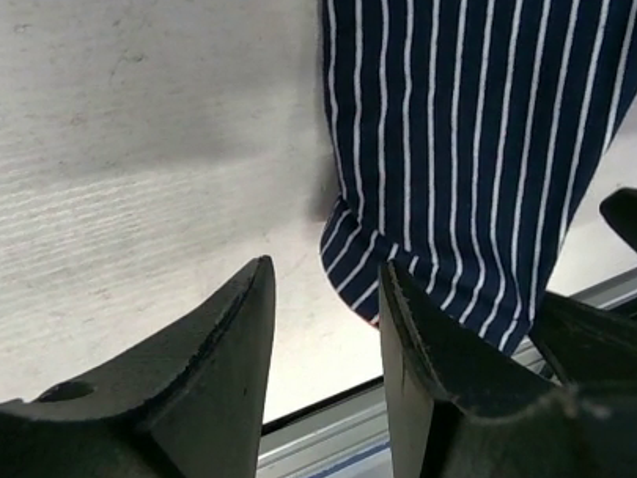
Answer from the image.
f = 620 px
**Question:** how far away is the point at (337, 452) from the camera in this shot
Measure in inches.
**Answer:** 14.7

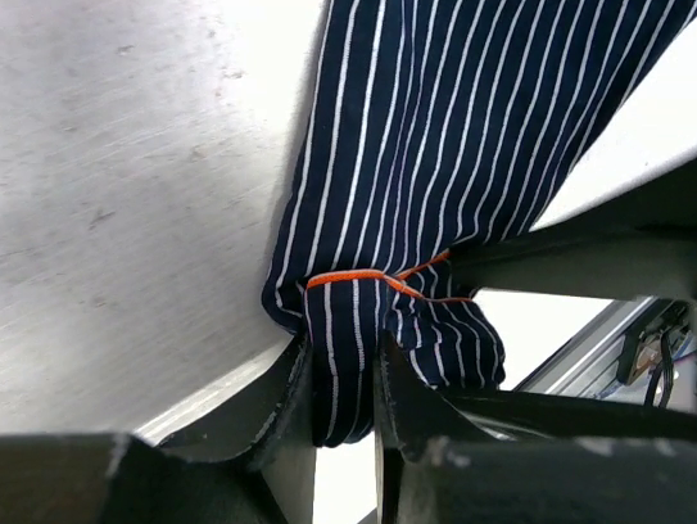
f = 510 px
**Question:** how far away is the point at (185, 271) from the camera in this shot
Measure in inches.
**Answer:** 5.0

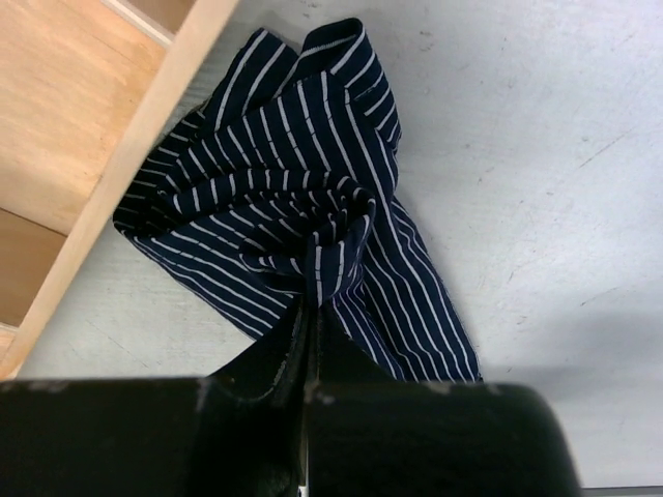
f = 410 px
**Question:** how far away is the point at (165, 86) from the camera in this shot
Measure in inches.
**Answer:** 3.4

